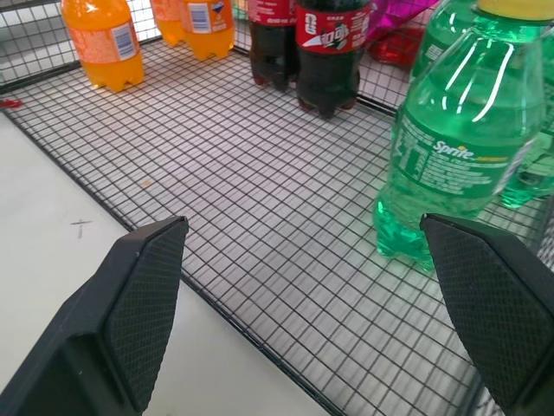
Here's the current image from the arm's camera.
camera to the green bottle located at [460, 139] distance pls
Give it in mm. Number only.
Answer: 153
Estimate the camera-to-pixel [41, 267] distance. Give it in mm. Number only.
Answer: 218
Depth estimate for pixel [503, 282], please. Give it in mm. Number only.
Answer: 69
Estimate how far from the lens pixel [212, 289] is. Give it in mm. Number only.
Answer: 210
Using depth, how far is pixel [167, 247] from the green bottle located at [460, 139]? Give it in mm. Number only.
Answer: 134
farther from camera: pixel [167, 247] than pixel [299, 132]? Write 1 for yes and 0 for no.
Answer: 0
